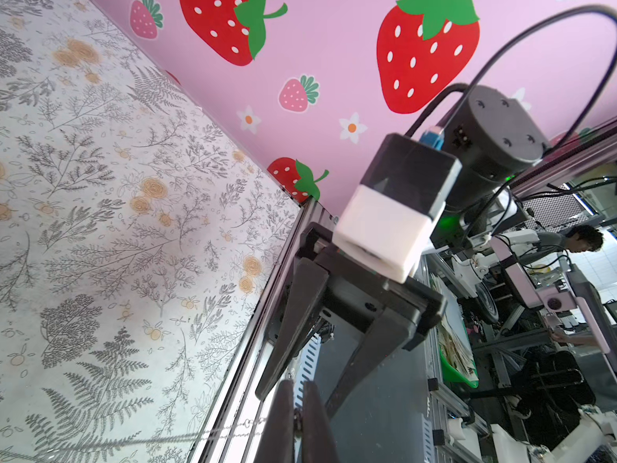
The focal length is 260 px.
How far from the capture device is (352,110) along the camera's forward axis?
59.3 cm

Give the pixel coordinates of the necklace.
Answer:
(223, 432)

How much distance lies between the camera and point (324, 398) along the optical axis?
44.3cm

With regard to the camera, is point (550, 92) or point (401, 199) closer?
point (401, 199)

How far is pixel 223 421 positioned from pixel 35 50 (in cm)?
58.4

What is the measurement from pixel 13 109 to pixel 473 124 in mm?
531

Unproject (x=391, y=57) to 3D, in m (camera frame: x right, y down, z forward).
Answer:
(0.157, -0.311, 0.518)

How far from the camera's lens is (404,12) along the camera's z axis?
474 millimetres

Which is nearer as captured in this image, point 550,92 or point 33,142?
point 33,142

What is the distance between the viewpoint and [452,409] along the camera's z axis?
0.677 m

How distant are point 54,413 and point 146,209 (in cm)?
24.8

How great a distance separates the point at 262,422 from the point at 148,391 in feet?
0.521

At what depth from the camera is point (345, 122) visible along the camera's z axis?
610mm

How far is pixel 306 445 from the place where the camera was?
6.3 cm

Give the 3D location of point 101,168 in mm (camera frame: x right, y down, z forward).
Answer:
(-304, -86, 386)

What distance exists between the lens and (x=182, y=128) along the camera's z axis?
0.530 meters

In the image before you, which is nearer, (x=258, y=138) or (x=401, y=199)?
(x=401, y=199)

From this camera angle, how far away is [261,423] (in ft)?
1.198
